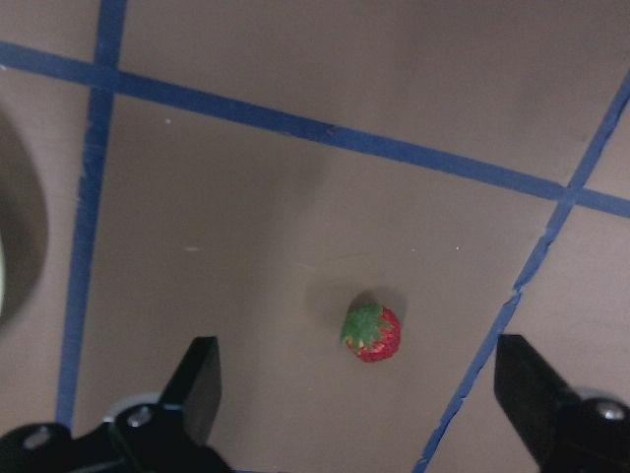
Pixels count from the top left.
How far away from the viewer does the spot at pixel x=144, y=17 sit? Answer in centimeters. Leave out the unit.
18.4
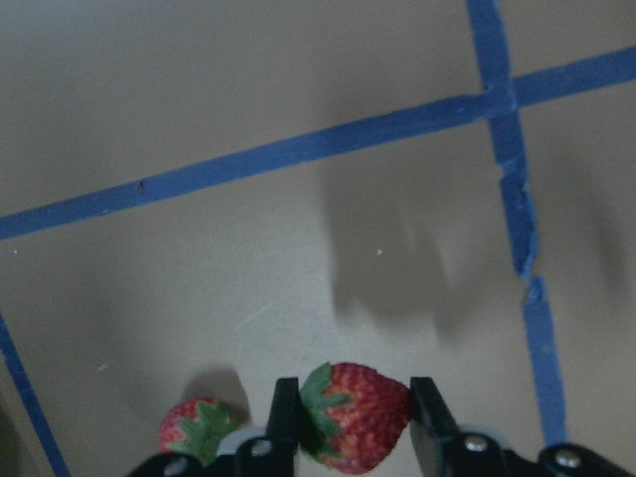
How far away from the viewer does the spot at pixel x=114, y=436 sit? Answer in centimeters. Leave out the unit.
22.3
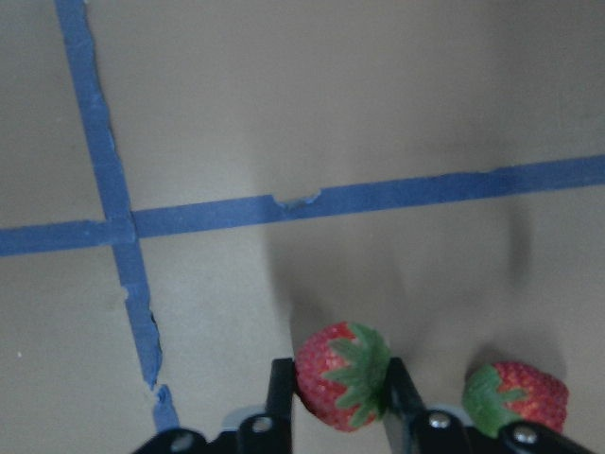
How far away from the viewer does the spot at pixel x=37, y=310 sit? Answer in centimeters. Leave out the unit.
16.1
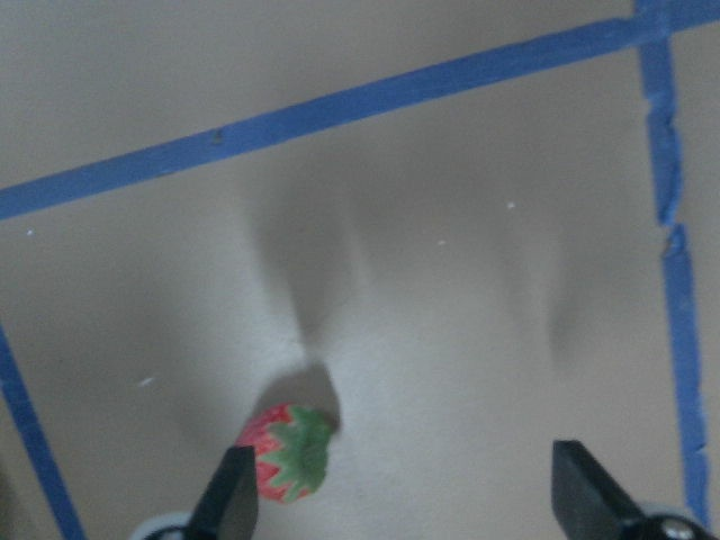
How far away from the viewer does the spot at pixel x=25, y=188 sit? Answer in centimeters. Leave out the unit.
17.4
